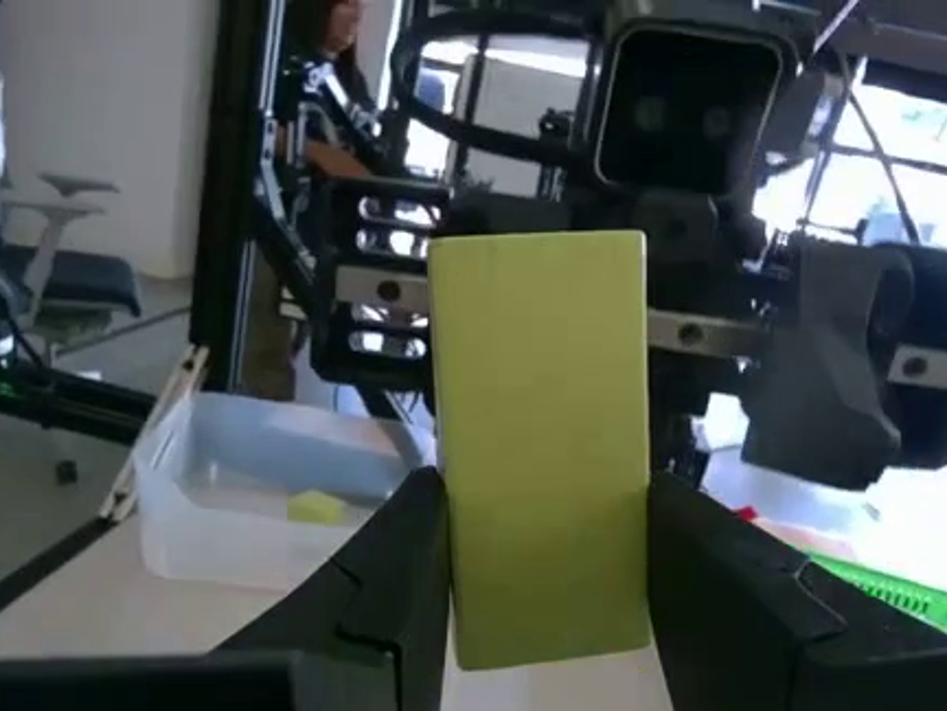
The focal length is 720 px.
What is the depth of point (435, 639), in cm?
8.4
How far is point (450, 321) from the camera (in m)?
0.096
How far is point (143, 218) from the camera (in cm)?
373.5
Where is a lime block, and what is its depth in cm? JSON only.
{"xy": [542, 442], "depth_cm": 9.8}
